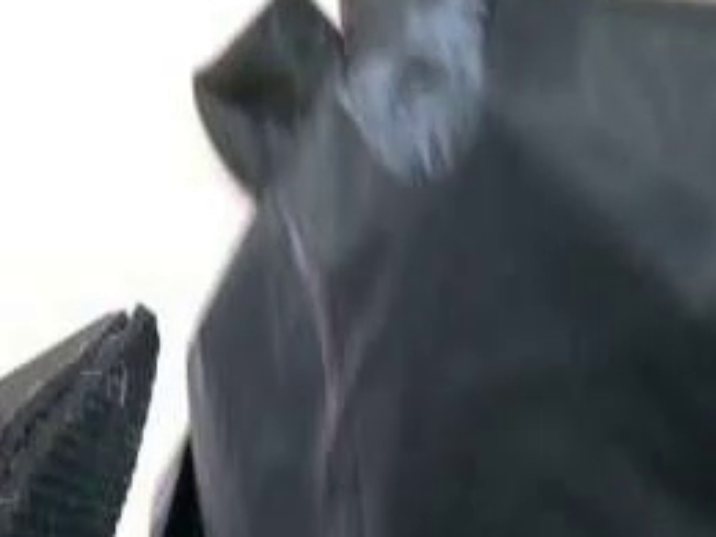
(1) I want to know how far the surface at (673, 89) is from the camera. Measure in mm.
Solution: 218
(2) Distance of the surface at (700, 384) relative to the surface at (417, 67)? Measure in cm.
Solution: 9.2
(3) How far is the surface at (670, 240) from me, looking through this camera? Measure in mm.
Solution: 214
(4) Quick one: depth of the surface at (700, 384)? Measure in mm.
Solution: 206
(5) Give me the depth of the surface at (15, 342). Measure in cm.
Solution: 38.8
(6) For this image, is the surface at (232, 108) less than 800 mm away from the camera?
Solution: Yes
